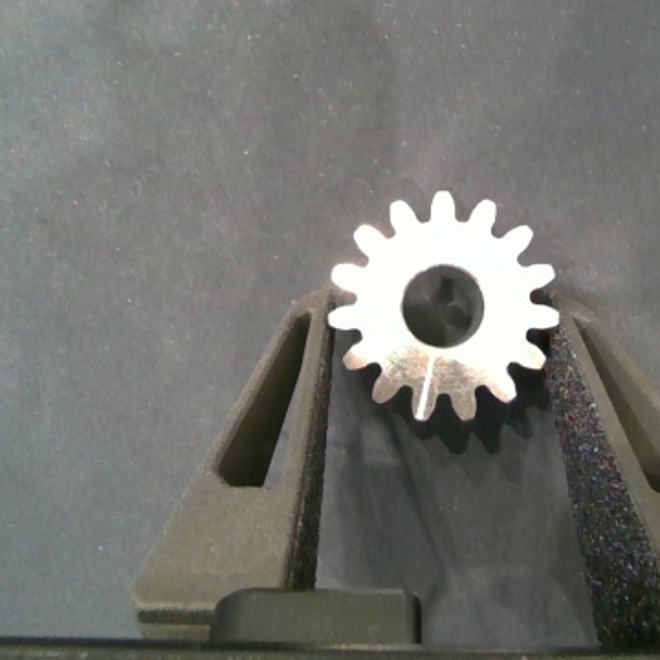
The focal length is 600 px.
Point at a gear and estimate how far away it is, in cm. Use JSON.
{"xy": [442, 250], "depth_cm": 11.4}
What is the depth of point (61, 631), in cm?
14.2
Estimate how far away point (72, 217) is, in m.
0.14
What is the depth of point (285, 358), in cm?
10.2
